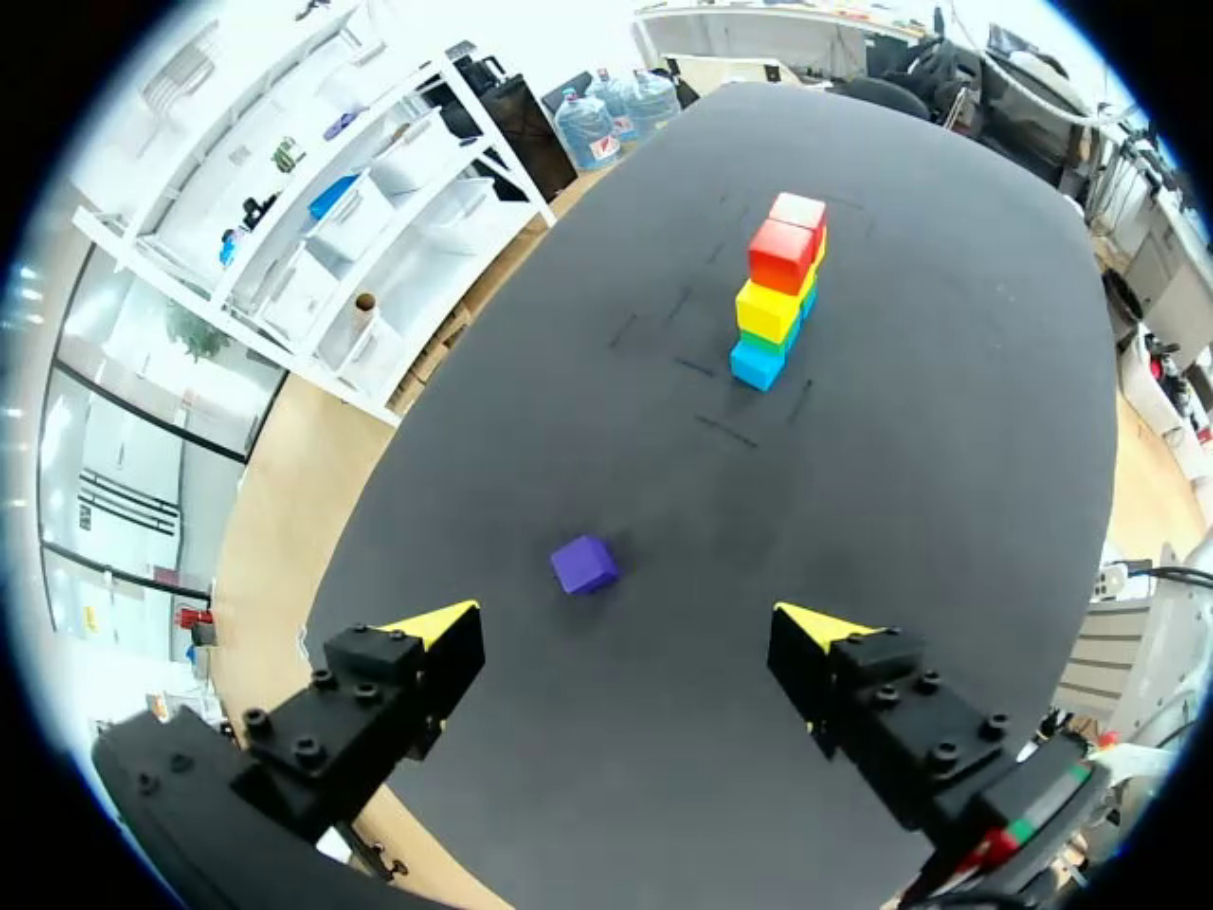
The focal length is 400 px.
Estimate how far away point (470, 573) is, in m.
0.315
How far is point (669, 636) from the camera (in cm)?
25.2
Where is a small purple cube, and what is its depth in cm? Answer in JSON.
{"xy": [582, 564], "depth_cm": 25.6}
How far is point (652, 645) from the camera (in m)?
0.254
